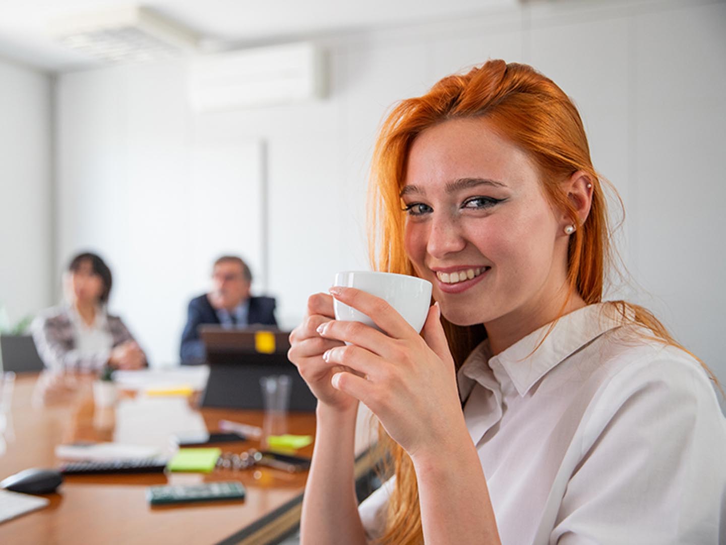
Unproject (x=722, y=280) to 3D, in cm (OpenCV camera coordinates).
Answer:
(80, 2, 146)

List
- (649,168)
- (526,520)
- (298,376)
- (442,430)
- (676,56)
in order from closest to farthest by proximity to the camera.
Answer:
(442,430) < (526,520) < (298,376) < (676,56) < (649,168)

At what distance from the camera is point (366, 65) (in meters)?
4.59

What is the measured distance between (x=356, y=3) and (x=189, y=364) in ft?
8.16

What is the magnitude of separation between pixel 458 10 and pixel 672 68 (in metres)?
1.62

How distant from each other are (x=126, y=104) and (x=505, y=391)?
5.13m

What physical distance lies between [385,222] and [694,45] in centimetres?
184

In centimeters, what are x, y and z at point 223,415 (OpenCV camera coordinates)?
(-45, 46, 210)

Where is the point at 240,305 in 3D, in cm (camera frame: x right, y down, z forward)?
(-77, 21, 412)

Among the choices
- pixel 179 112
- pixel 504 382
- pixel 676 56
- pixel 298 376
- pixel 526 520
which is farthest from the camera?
pixel 179 112

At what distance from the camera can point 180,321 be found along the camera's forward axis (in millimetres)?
5230

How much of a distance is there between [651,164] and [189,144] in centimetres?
338

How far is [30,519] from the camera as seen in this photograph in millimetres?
1176

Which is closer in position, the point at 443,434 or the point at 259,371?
the point at 443,434

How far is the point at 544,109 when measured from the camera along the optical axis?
0.97 meters

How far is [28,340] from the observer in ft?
11.8

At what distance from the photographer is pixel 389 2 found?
13.7 ft

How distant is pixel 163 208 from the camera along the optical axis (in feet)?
17.4

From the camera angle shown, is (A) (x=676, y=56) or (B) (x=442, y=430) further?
(A) (x=676, y=56)

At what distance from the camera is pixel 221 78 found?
4906mm

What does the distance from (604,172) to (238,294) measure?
2.33 meters

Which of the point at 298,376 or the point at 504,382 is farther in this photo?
the point at 298,376

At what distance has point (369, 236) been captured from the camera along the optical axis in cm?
125
